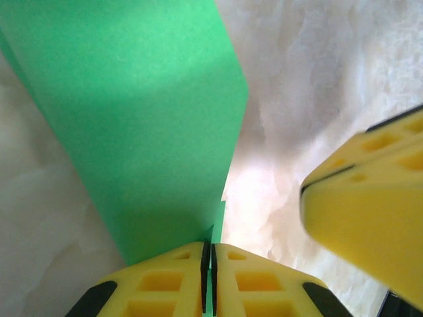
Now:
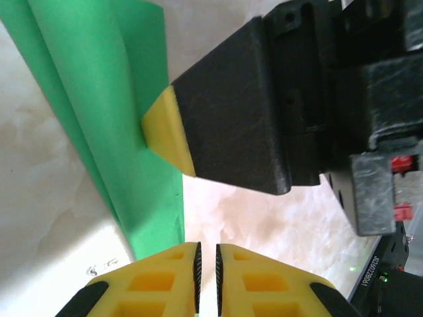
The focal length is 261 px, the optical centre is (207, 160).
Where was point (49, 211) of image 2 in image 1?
[43, 247]
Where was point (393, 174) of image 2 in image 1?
out of view
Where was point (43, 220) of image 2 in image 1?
[32, 263]
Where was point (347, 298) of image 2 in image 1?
[378, 311]
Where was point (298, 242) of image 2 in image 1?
hidden
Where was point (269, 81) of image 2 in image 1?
out of view
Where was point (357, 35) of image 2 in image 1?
out of view
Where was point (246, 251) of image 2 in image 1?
on the gripper
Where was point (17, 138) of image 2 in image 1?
out of view
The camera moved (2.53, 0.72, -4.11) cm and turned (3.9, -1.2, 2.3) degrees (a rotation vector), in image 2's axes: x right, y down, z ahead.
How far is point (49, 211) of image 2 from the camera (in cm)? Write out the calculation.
In image 1: (43, 247)
Lens distortion: small
Corrected for the turn = (43, 247) rotated by (-3.9, 1.2, -2.3) degrees = (50, 273)
Shift in y = 273 - 211 = 62 px
Pixels from centre = 273 - 160 = 113 px
Depth = (focal length * move down - pixels from centre * move ahead) / shift = (261 * 0.72 - 113 * (-4.11)) / 62 = (187.92 - (-464.43)) / 62 = 652.35 / 62 = 10.5 cm
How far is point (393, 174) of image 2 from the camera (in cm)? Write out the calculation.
In image 1: out of view, so can't triangulate
Depth ≈ 6.5 cm
